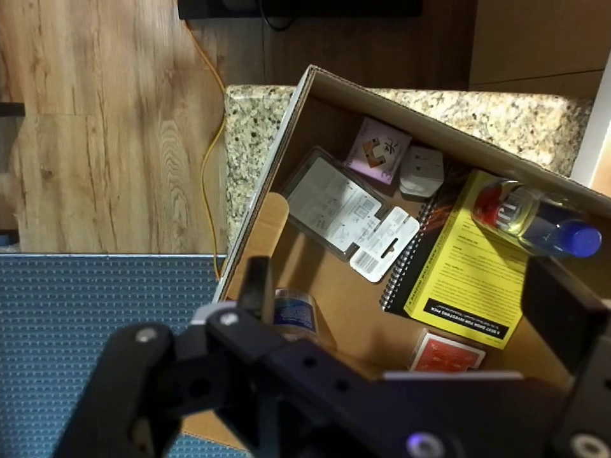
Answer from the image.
Counting sideways only, which of the blue cap at <580, 237> or the plastic package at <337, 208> sits farther from the left side of the frame? The blue cap
Tap the blue cap at <580, 237> on its right side, camera view. Does the blue cap at <580, 237> end up closer or farther, relative to the plastic package? Closer
In a top-to-bottom list of what's in the photo, would the yellow book be placed ahead of the black notebook? No
After mirroring the image horizontally, which of the two has the larger x coordinate, the black notebook or the bottle at <527, 215>? The black notebook
After turning this image a quarter turn clockwise, is the bottle at <527, 215> above or below the black notebook? Below
